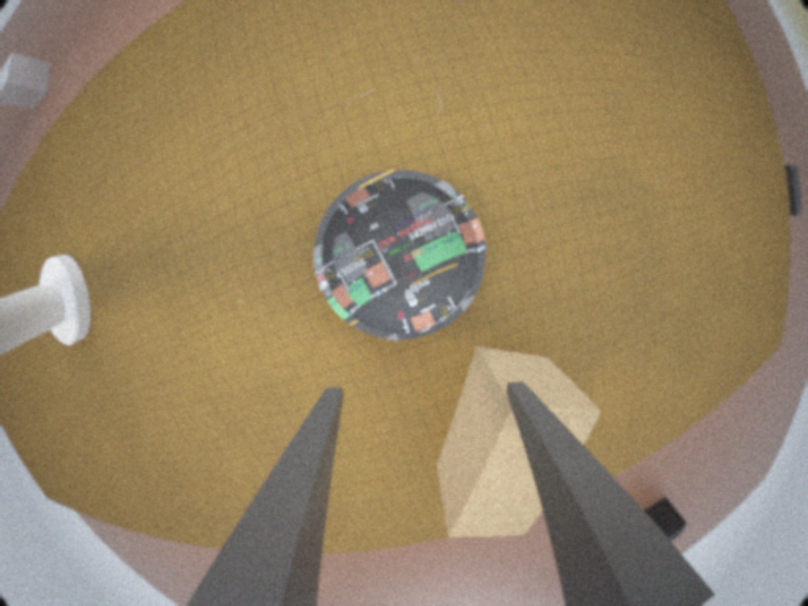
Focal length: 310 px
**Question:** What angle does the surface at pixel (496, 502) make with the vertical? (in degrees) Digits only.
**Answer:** 90

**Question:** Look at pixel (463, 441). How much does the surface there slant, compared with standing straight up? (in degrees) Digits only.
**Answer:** 0

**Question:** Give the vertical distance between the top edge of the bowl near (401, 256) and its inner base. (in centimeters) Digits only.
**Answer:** 2.1

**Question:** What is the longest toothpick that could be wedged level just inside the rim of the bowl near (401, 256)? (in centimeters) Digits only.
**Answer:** 8.5

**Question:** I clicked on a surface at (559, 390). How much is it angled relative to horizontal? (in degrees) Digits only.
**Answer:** 90

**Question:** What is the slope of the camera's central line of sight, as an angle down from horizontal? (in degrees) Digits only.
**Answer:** 75

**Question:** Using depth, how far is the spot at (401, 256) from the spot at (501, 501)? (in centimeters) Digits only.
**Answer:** 15.8

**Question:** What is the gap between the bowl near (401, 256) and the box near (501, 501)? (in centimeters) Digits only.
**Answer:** 3.3

